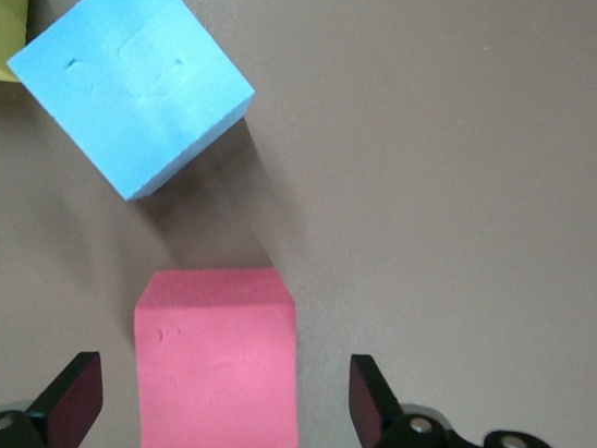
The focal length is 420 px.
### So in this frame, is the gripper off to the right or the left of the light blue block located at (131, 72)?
Right.

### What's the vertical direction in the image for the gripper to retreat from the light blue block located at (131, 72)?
Down.

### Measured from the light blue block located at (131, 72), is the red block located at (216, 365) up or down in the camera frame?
Down.

